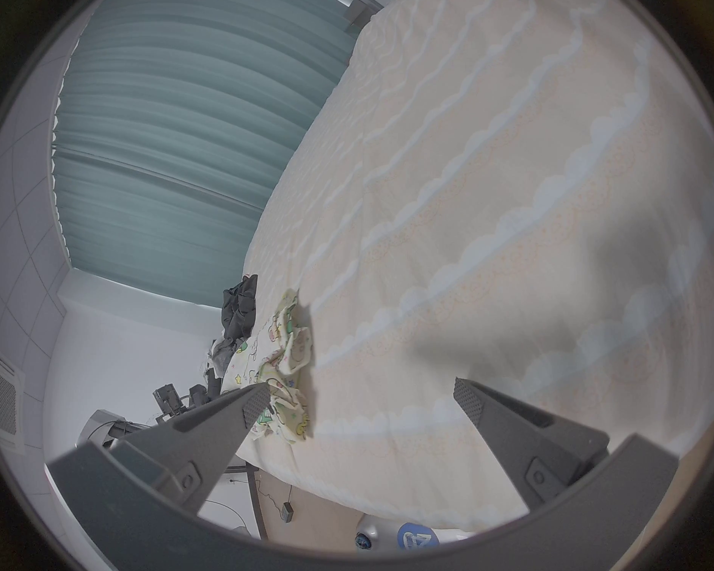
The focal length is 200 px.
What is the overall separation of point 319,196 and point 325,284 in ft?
0.693

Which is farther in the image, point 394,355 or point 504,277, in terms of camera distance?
point 394,355

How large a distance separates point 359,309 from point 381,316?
0.031m

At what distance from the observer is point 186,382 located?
1.710m

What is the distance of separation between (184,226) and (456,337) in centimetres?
218.1

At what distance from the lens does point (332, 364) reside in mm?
203

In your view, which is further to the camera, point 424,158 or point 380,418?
point 424,158

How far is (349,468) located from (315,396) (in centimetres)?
9.0

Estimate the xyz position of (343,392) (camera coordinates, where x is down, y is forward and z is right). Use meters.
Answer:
(0.103, 0.177, -0.013)

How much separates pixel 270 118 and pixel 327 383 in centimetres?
165.4

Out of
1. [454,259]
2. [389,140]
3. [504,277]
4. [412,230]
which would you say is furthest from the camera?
[389,140]

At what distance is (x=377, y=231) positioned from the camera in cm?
19.3

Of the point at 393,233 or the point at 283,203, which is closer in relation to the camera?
the point at 393,233

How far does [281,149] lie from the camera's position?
1254mm

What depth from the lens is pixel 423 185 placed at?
159 millimetres

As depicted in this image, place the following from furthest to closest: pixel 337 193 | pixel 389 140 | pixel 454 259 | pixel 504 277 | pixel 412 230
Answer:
pixel 337 193, pixel 389 140, pixel 412 230, pixel 454 259, pixel 504 277

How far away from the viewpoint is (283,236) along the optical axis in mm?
522

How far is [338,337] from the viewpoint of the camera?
205 millimetres

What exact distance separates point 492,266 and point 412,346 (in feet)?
0.244

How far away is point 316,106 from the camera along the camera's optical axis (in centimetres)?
108.7

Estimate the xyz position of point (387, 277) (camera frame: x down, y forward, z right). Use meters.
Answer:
(-0.007, 0.169, 0.026)

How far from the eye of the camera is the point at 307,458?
0.199m

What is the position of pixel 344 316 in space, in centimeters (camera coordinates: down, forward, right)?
(3.2, 20.5, -1.3)
